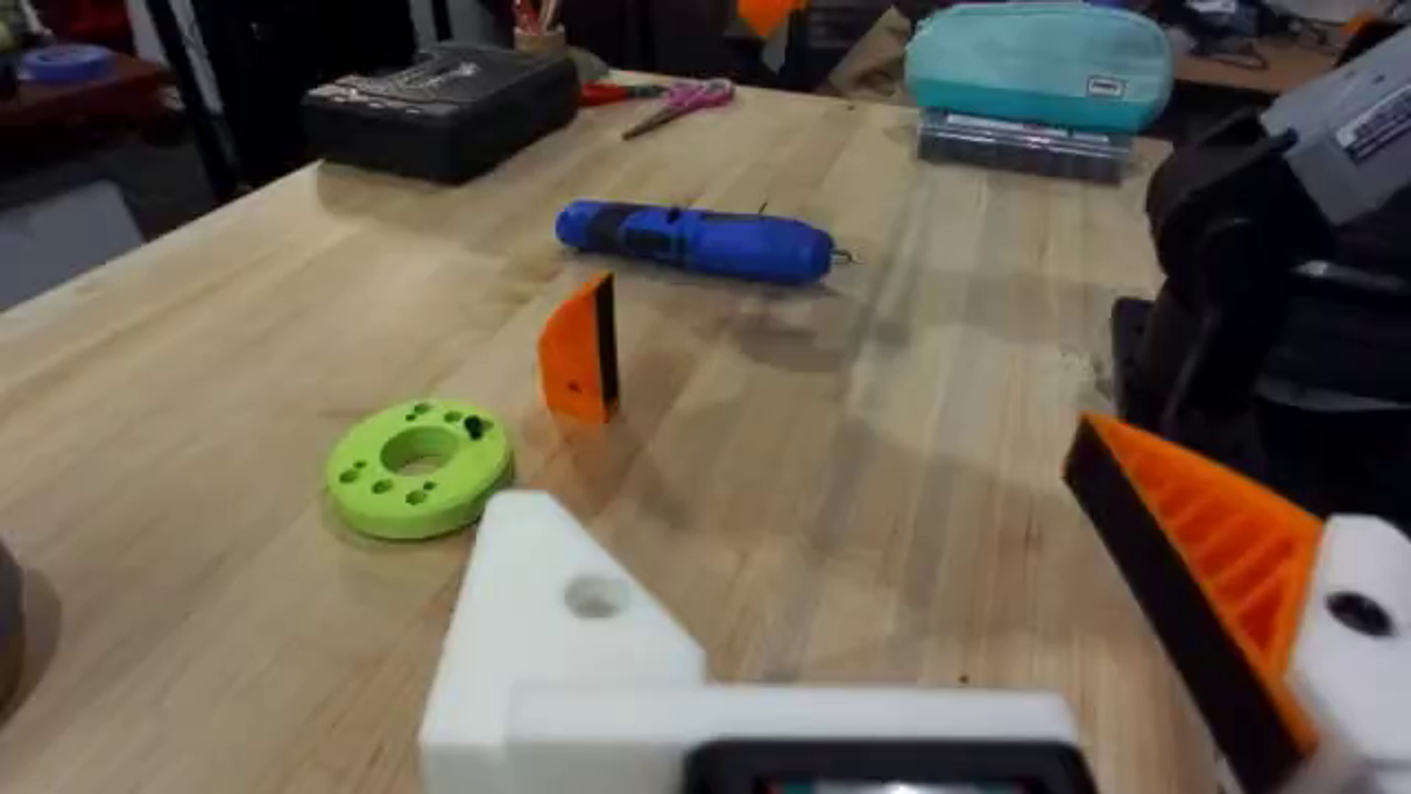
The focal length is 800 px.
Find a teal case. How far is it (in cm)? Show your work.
Location: (1061, 65)
Edge pixels: (910, 45), (1172, 77)
Apparent span = sqrt((1172 - 910)^2 + (77 - 45)^2) = 264 px
Actual span ≈ 23.3 cm
Distance = focal length * actual span / apparent span = 800 * 23.3 / 264 = 70.6 cm
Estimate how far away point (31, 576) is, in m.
0.360
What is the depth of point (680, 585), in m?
0.361
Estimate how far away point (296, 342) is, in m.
0.512
